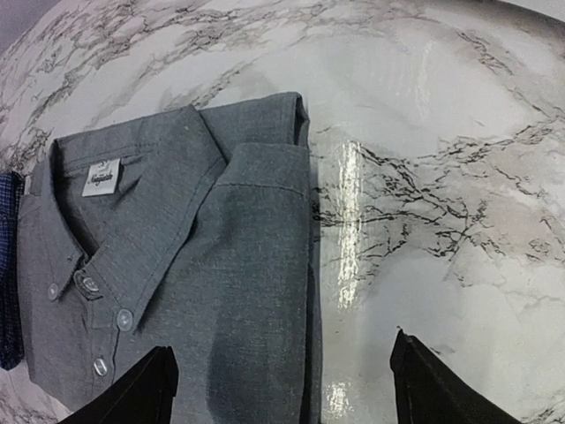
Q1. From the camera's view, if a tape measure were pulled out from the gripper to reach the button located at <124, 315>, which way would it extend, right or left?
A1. left

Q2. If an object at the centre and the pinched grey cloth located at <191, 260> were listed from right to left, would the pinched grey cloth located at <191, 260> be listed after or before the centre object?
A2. after

